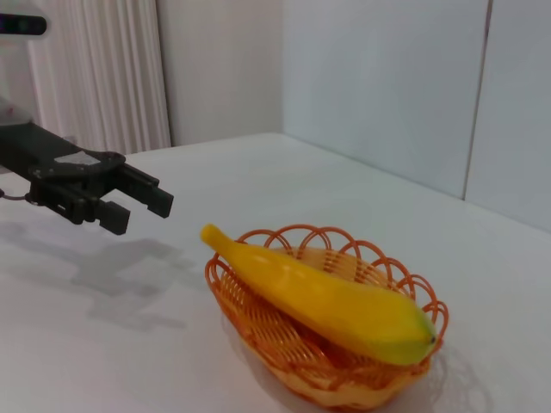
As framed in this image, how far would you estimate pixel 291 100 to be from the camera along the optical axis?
861 millimetres

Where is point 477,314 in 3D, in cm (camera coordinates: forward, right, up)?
(37.6, 14.0, -7.7)

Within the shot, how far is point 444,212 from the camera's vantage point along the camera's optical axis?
0.555m

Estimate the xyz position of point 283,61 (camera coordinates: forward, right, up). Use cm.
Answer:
(86.1, 0.4, 24.1)

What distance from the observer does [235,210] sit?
57.8cm

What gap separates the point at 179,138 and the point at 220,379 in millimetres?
1529

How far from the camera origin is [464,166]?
576mm

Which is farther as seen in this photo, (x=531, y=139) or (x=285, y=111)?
(x=285, y=111)

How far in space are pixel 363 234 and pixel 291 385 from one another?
0.812 ft

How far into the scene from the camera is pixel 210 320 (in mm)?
376

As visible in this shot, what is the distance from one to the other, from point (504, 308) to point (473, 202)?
0.214 meters

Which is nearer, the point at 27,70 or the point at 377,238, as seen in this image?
the point at 377,238

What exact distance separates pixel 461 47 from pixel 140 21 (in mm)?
1311

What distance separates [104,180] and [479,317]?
0.964 feet

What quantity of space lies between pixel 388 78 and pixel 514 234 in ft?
0.837

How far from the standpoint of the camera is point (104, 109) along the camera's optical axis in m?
1.675

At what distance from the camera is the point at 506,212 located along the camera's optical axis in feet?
1.771

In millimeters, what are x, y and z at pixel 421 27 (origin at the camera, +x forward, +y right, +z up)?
(592, 158, 202)

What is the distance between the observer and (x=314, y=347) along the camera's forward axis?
332mm

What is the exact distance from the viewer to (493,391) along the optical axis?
0.301 meters

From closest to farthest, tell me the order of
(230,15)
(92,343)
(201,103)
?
(92,343), (230,15), (201,103)

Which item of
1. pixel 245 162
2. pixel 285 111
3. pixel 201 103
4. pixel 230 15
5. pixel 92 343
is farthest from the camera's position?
pixel 201 103

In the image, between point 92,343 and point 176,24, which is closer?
point 92,343
